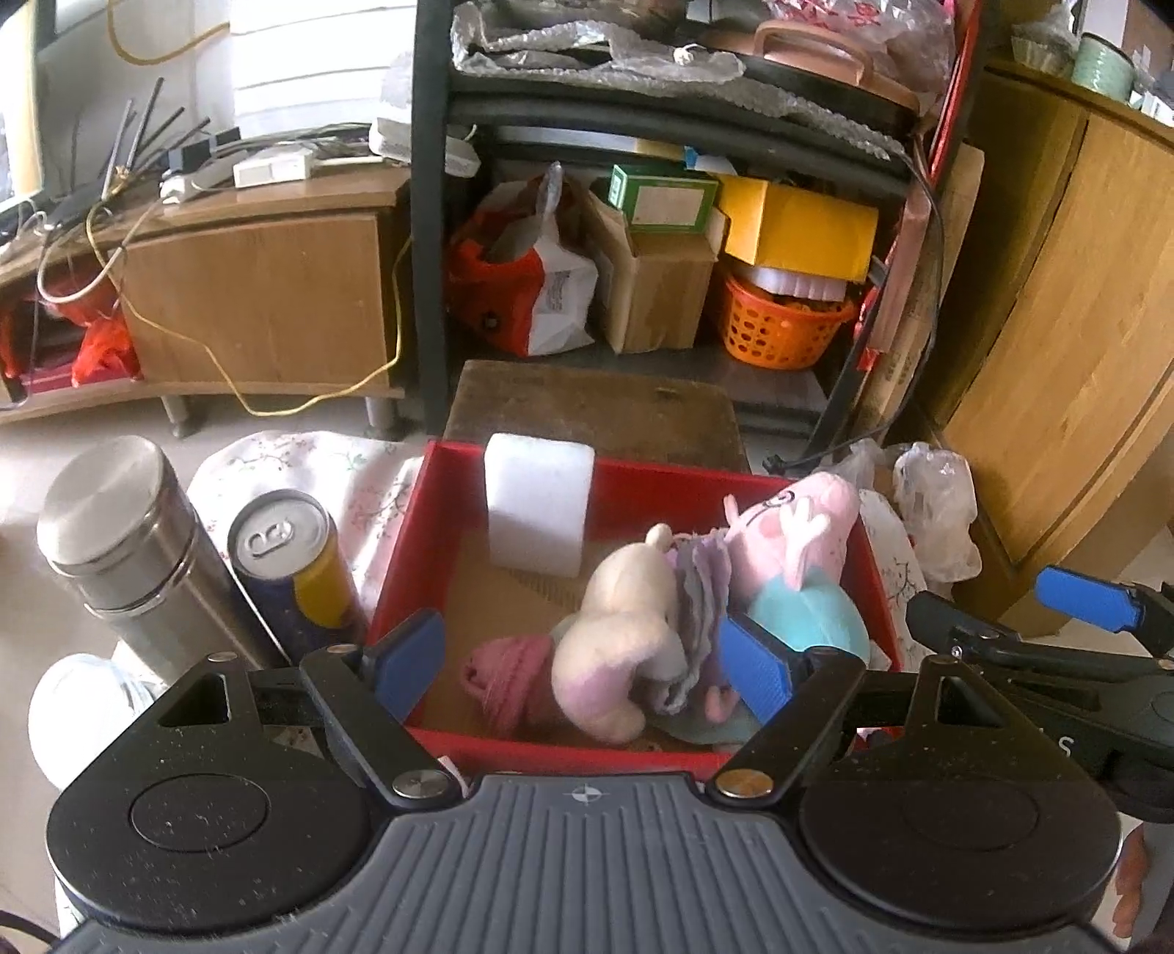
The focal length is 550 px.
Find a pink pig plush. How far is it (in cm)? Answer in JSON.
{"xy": [800, 528], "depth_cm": 26.3}
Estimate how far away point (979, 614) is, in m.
0.66
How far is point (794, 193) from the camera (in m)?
0.57
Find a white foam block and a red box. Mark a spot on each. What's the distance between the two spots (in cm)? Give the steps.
White foam block: at (536, 481), depth ~ 30.5 cm
Red box: at (633, 498), depth ~ 36.3 cm
Offset in the image plane ~ 6.0 cm
Depth offset = 36.3 - 30.5 = 5.8 cm
Total distance = sqrt(offset in the image plane**2 + depth offset**2) = sqrt(6.0**2 + 5.8**2) = 8.3 cm
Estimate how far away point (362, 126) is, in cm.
59.6
